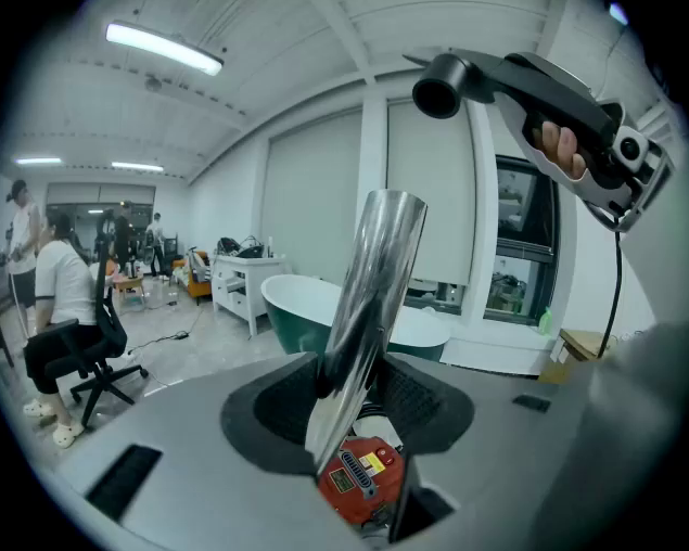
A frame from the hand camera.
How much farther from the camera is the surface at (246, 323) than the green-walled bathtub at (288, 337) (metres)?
0.83
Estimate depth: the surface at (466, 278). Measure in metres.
1.16
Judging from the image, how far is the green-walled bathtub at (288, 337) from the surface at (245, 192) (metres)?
2.25
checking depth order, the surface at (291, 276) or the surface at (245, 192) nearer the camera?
surface at (291, 276)
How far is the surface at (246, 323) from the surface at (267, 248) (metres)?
0.90
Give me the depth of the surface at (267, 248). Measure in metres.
1.66
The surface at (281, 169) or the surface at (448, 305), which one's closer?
surface at (448, 305)
